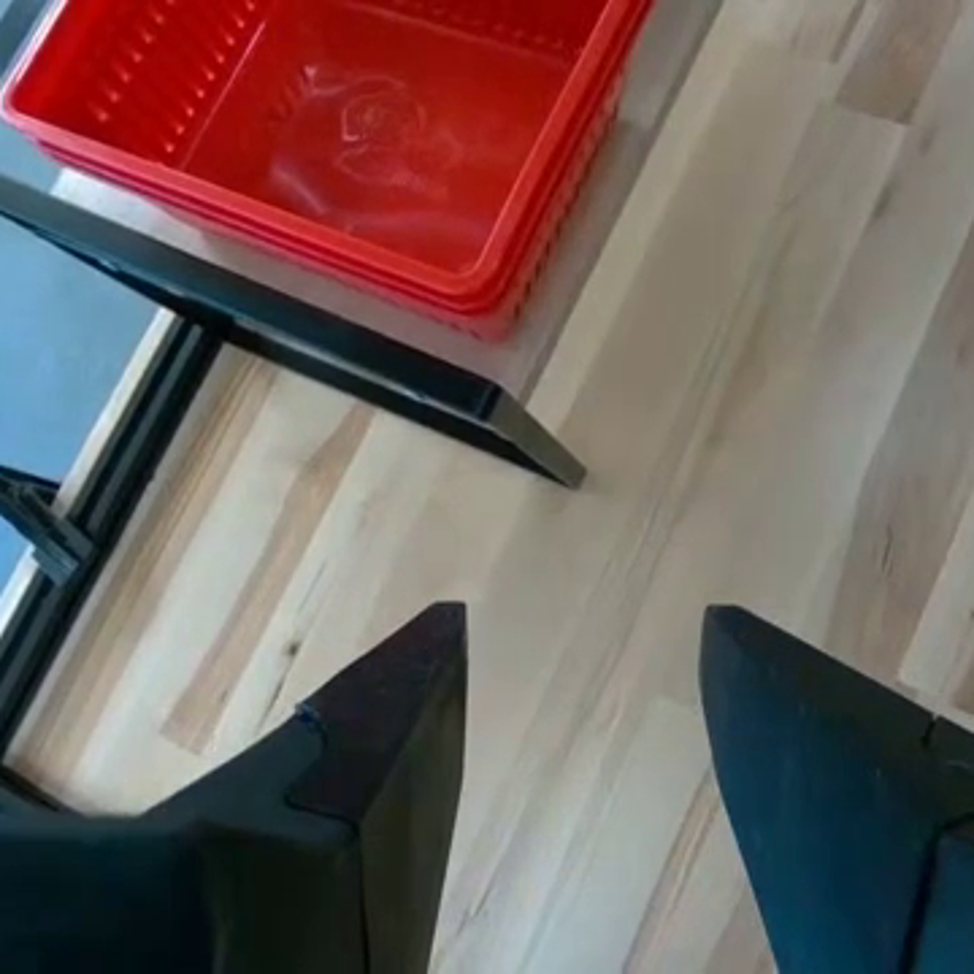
[request] Based on the wrist camera, what up or down move of the end effector aligns it with the red basket at (366, 133)?
[reply] 0.070 m up
[request] What left-right shift would put the TCP in line with the red basket at (366, 133)?
[reply] 0.064 m left
[request] How much reach is still needed along the approach axis to get level with the red basket at (366, 133)?
[reply] 0.226 m
